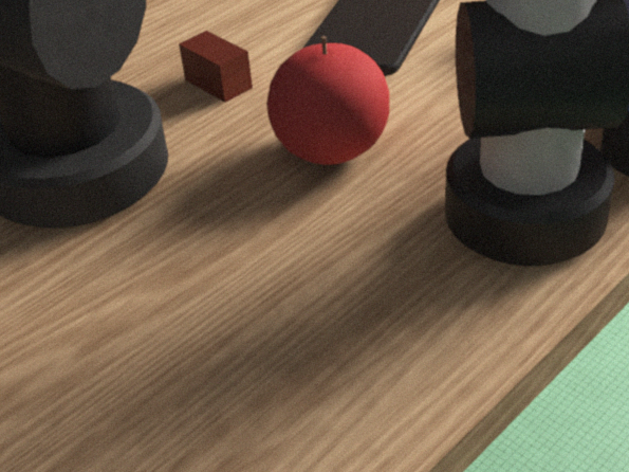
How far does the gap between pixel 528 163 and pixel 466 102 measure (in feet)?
0.140

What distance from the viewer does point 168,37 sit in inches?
28.01

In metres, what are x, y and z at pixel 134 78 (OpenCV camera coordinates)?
(-0.124, -0.108, 0.669)

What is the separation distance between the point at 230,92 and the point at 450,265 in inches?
8.40

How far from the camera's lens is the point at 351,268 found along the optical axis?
1.656 ft

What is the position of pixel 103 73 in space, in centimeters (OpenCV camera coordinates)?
(-11.2, -8.6, 51.3)

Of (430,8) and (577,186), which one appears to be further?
(430,8)

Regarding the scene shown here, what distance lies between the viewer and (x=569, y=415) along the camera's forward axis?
1.413m

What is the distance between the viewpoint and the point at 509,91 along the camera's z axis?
1.438 ft

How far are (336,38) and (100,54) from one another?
0.215 meters

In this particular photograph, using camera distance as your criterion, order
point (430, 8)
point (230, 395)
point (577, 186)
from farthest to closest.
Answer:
point (430, 8) → point (577, 186) → point (230, 395)

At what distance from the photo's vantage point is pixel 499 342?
1.502ft

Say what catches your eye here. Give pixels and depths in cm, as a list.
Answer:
- block (216, 66): 62.3 cm

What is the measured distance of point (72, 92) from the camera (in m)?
0.521

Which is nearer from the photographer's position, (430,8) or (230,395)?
(230,395)

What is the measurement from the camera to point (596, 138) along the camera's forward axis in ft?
1.895

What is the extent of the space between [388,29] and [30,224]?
0.287m

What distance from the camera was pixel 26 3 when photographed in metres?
0.455
